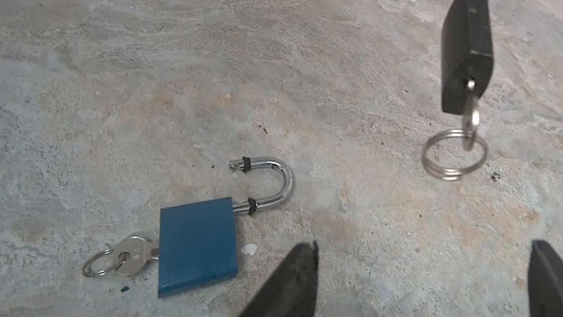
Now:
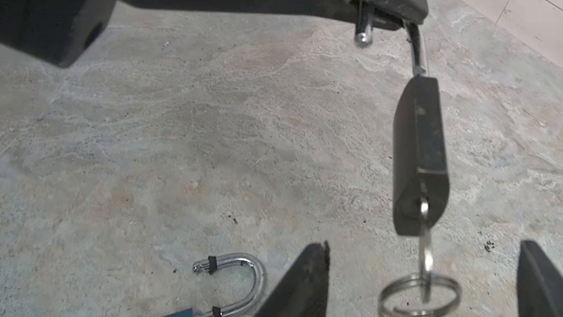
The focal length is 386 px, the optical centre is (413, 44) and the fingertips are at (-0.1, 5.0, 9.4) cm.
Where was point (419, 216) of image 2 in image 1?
[465, 92]
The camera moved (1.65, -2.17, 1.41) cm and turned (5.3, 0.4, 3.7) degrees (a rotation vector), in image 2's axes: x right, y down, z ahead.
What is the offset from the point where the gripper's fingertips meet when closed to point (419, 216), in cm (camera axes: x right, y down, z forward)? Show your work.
Match in image 1: (465, 92)
Lens distortion: small, but non-square pixels can throw off triangulation
Estimated depth ≈ 9.5 cm
Right of the camera ≈ 0.2 cm
Down from the camera ≈ 3.9 cm
Offset = (right, down, depth) − fingertips = (0.2, 3.9, 9.5) − (-0.1, 5.0, 9.4) = (0.3, -1.1, 0.1) cm
Between the fingers? maybe
